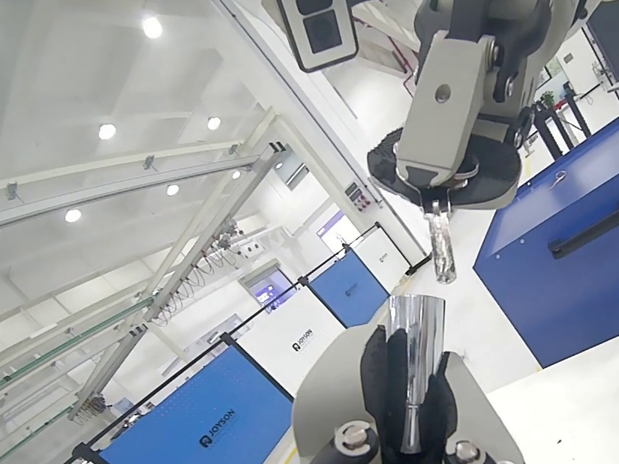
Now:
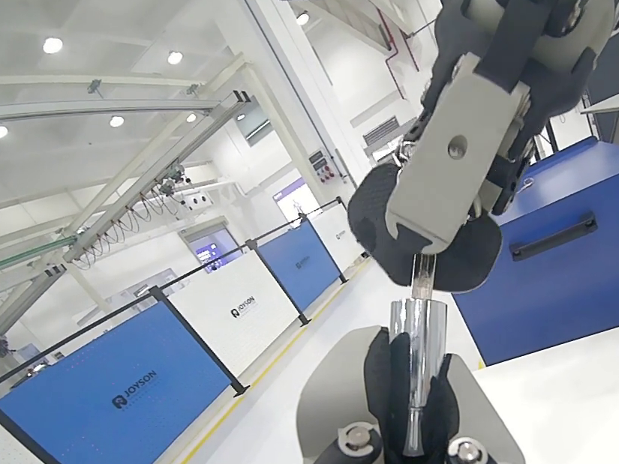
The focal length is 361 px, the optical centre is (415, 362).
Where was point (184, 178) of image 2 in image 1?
[237, 230]
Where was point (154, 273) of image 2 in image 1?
[222, 320]
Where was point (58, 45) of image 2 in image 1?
[111, 130]
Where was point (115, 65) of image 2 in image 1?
[164, 140]
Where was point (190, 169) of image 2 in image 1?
[241, 222]
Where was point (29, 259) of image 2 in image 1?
[115, 323]
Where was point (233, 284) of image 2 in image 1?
[292, 320]
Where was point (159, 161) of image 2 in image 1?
[214, 219]
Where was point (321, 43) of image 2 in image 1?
[341, 81]
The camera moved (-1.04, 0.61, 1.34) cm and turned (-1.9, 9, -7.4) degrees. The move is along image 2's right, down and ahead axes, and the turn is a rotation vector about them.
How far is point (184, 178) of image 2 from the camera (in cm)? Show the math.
Same point in image 1: (237, 230)
Lens distortion: too large to triangulate
Depth ≈ 509.2 cm
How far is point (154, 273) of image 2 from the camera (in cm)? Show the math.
Same point in image 1: (222, 320)
Lens distortion: too large to triangulate
Depth ≈ 481.0 cm
